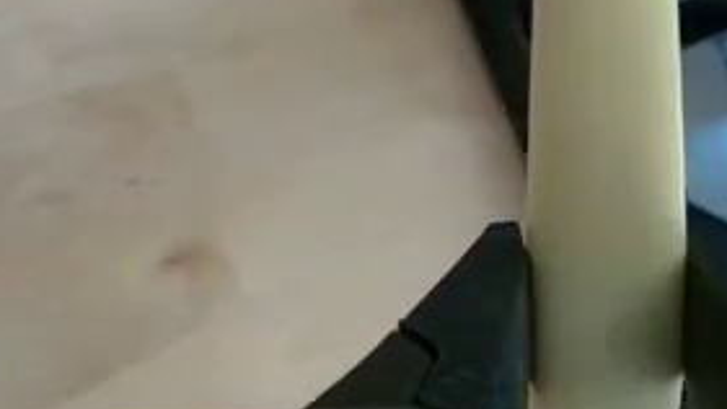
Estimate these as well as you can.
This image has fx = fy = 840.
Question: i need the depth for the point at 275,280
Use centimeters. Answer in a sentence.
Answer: From the lens, the point at 275,280 is about 34.9 cm away.

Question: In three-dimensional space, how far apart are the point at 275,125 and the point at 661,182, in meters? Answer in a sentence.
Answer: Taking depth into account, the point at 275,125 and the point at 661,182 are 0.288 m apart.

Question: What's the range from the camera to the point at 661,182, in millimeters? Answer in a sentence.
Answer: The camera is separated from the point at 661,182 by 90 mm.

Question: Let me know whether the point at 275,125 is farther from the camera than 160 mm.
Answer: yes

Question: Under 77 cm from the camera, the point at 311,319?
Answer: yes

